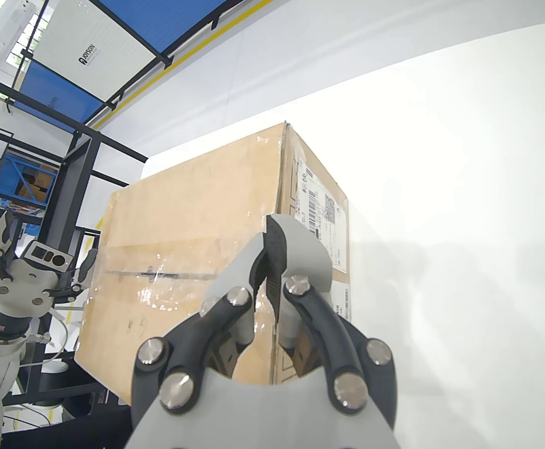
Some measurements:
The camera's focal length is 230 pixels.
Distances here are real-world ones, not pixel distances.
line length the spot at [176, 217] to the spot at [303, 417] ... 0.219 meters
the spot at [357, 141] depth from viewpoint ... 0.316 meters
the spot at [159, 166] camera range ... 0.653 meters
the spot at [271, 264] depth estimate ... 0.107 meters
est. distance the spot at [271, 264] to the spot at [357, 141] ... 0.275 meters
